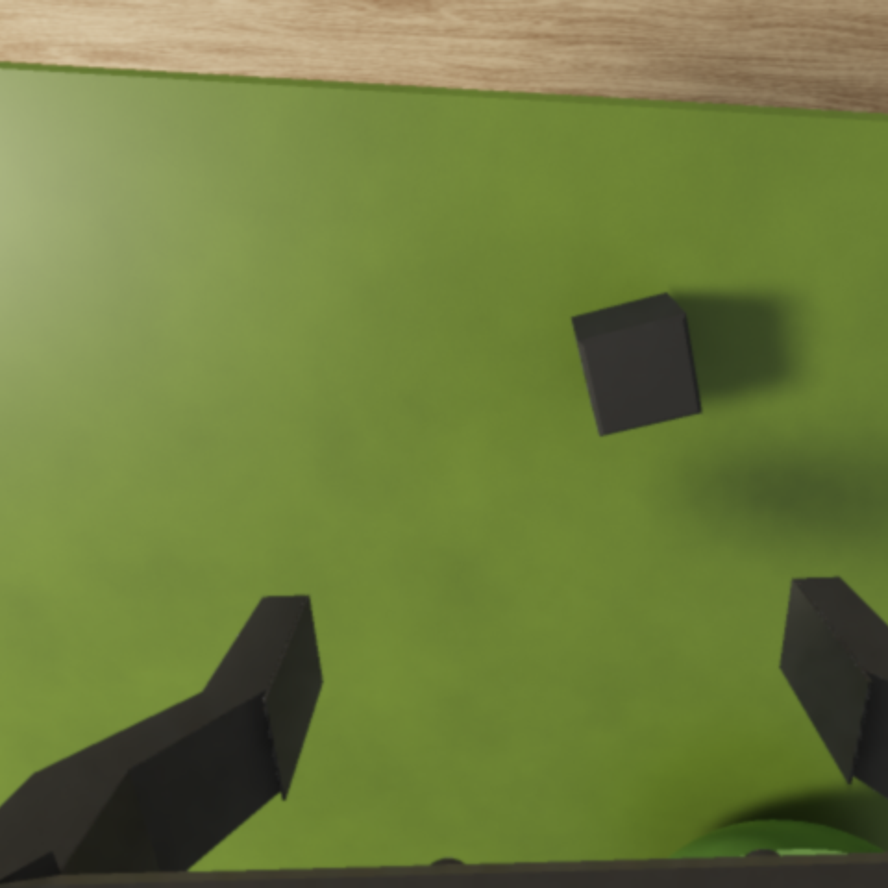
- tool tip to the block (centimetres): 7.4
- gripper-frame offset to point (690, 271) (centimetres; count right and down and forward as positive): (4.5, -6.6, 7.9)
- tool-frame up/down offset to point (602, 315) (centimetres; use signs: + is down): -5.5
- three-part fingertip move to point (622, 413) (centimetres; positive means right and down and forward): (2.3, -3.2, 5.3)
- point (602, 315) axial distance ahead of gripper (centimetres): 7.2
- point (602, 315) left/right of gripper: right
